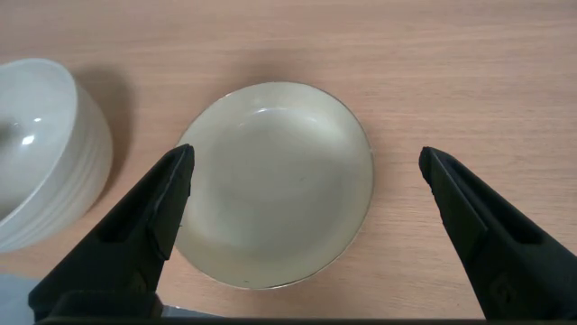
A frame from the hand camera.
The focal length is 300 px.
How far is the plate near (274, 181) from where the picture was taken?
Approx. 22.8 centimetres.

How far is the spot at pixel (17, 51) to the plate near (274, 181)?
Approx. 42.0 centimetres.

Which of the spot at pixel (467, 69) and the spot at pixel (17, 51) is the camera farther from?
The spot at pixel (17, 51).

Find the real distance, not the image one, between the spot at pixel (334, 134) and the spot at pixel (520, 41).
Approx. 15.1 centimetres.

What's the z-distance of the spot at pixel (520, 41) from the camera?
Approx. 21.6 centimetres.

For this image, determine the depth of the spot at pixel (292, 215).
Approx. 21.3 centimetres.

